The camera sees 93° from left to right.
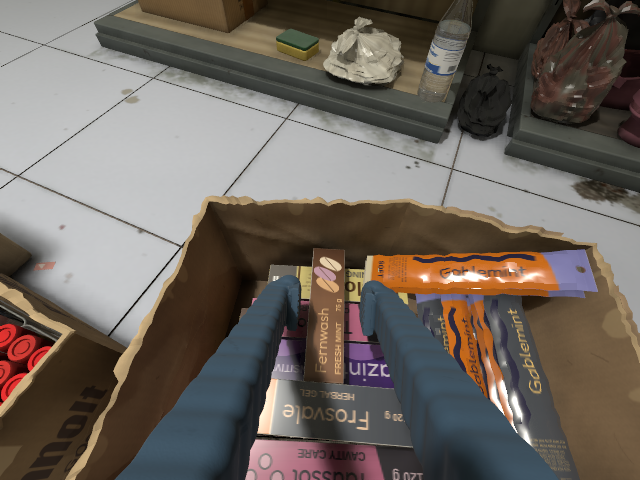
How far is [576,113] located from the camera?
0.618m

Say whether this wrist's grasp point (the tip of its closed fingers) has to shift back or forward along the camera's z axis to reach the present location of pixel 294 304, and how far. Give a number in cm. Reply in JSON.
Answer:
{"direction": "back", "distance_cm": 3.2}

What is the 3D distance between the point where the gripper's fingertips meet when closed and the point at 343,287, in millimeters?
45

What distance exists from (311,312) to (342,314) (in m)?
0.033

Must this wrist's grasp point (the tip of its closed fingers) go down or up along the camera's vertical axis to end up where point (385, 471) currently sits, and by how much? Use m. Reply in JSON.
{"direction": "down", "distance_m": 0.148}

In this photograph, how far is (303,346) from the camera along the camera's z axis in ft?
1.089

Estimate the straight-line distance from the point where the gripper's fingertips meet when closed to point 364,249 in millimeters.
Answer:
130

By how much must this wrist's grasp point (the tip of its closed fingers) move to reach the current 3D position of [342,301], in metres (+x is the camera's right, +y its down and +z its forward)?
(0.014, 0.005, 0.032)

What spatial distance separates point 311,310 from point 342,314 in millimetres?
33

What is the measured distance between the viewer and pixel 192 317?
1.140ft

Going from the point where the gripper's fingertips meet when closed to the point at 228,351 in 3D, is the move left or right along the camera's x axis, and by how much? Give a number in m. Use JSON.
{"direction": "left", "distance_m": 0.050}

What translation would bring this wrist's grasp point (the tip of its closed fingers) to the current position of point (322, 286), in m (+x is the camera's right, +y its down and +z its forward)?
(-0.007, -0.010, 0.041)

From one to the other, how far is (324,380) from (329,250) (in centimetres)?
14.4

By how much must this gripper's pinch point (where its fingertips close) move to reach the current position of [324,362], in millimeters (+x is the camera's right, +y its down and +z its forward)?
(-6, 57, -2)

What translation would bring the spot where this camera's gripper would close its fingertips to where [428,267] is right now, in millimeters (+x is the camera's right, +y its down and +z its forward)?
(109, -32, 36)

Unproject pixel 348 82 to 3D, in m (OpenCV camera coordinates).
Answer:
(0.067, -0.373, 0.714)

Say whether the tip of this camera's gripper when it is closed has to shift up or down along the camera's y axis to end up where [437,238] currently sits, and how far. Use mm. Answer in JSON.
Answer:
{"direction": "up", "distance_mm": 64}

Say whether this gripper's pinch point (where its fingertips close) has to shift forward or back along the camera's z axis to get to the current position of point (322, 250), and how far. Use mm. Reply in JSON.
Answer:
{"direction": "forward", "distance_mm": 67}

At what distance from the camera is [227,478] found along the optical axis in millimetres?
73

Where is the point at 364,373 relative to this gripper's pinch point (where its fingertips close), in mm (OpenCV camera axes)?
(37, 79, 22)
